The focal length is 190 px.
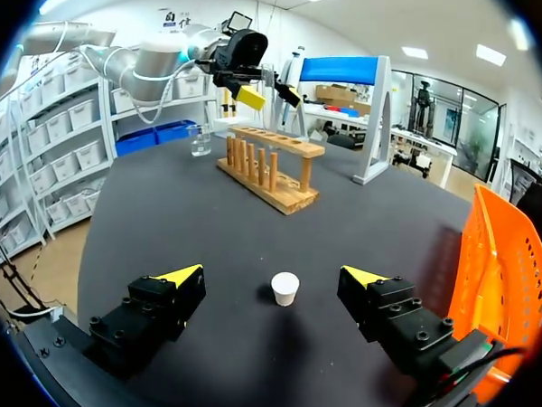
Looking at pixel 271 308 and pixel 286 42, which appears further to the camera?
pixel 286 42

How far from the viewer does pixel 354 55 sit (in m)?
3.234

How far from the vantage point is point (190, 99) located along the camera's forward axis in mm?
1523

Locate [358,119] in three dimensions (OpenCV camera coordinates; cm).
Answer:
(95.5, -91.6, 179.2)

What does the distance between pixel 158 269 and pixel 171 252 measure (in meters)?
0.027

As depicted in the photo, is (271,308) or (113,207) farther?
(113,207)

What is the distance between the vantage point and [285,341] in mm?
118

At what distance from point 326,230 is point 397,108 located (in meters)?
6.202

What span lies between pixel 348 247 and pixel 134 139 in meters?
1.863

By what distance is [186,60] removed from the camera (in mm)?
315

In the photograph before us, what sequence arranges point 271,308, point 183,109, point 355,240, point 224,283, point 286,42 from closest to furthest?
point 271,308 → point 224,283 → point 355,240 → point 183,109 → point 286,42

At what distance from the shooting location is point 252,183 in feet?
1.030

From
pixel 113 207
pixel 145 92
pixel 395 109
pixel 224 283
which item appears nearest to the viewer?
pixel 224 283

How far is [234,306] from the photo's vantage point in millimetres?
145

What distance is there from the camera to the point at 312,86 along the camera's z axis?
3.019 meters

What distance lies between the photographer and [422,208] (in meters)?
0.268

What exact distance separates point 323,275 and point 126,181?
462 mm

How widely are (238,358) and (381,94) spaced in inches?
16.89

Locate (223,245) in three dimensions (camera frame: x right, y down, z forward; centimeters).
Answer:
(-5.4, 4.8, 20.9)

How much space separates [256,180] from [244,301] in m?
0.211

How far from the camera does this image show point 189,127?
470 millimetres

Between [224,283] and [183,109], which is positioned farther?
[183,109]

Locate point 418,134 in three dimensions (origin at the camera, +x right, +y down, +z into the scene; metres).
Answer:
(2.295, -1.070, 2.156)
